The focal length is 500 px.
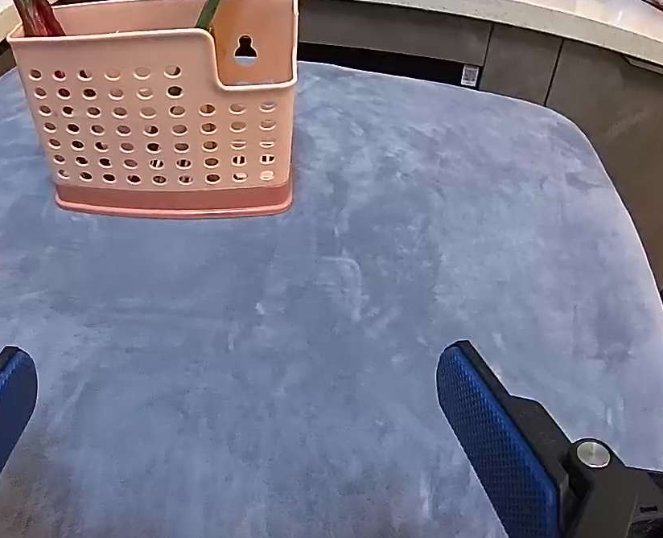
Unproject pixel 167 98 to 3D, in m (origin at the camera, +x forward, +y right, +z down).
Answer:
(0.280, -0.098, -0.104)

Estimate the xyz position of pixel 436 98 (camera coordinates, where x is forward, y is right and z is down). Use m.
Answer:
(0.505, 0.117, -0.178)

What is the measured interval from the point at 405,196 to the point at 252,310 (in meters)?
0.16

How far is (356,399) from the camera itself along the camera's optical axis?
277mm

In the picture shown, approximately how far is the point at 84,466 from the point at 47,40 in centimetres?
24.8

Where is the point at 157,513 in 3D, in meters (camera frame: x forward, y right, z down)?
(0.220, -0.082, 0.127)

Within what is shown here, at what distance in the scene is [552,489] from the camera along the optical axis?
0.252ft

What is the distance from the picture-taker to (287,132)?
32.1 centimetres

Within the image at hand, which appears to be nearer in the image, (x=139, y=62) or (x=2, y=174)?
(x=139, y=62)

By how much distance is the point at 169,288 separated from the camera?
1.023 ft

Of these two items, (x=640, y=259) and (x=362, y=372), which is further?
(x=640, y=259)

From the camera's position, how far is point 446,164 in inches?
16.83

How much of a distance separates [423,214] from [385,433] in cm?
18.1

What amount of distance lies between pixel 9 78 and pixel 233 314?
1.451ft

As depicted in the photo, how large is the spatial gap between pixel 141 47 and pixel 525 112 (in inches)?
16.50

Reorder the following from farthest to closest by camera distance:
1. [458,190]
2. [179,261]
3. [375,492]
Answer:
[458,190], [179,261], [375,492]

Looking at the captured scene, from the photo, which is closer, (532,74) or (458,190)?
(458,190)

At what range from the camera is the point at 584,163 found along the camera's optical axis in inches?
17.99

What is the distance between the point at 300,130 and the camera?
0.44m

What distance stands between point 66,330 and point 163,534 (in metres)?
0.14

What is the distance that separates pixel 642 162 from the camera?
794 millimetres

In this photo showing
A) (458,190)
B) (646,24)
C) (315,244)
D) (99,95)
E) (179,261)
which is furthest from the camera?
(646,24)

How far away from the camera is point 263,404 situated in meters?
0.27
